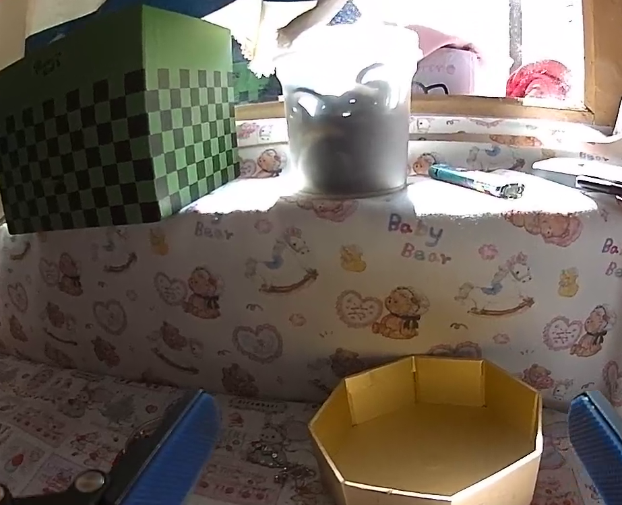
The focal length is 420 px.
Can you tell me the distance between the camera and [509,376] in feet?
0.685

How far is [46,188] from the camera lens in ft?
0.821

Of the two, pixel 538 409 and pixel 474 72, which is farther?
pixel 474 72

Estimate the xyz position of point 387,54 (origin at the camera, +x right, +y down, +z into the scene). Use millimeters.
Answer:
(40, -116, 217)

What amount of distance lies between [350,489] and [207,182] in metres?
0.227

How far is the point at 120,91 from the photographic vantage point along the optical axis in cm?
21.3

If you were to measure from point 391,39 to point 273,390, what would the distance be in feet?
0.802

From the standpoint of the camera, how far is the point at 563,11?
34.8 centimetres

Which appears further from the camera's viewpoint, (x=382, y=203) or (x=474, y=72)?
(x=474, y=72)

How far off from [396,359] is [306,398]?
7.3 cm

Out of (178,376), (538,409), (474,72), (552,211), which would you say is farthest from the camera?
(474,72)

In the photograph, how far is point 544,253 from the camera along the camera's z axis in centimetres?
20.5

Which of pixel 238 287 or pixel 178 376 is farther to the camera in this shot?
pixel 178 376

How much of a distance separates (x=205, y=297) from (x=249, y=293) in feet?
0.107

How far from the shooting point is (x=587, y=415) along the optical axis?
78mm

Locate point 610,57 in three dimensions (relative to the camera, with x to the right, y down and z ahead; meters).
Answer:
(0.271, -0.194, 0.282)

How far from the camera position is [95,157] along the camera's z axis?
232 millimetres

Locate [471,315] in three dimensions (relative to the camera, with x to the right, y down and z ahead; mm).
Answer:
(96, 38, 234)

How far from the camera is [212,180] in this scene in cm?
30.6

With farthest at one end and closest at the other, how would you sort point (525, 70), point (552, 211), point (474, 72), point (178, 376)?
point (525, 70)
point (474, 72)
point (178, 376)
point (552, 211)

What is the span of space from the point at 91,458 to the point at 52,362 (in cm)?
16.5

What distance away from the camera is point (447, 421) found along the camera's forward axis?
0.767 ft

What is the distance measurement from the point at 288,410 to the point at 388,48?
0.241 metres
